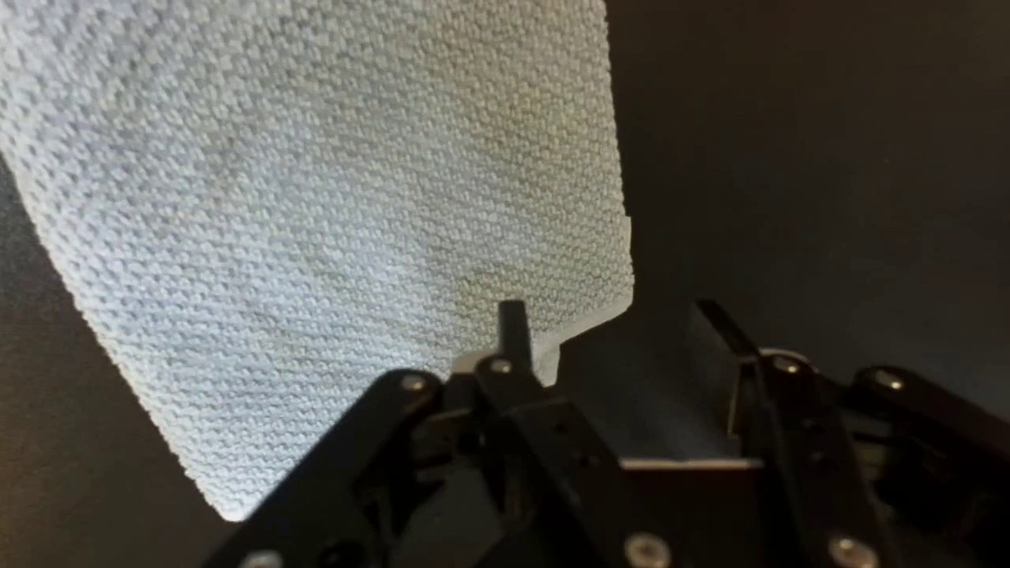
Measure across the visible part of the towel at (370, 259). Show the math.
Actual size ≈ 20.0 cm
Edge pixels: (52, 259), (630, 259)
Size in the image = 630 − 52 = 578 px
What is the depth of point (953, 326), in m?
0.352
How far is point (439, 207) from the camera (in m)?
0.203
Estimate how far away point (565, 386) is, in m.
0.271
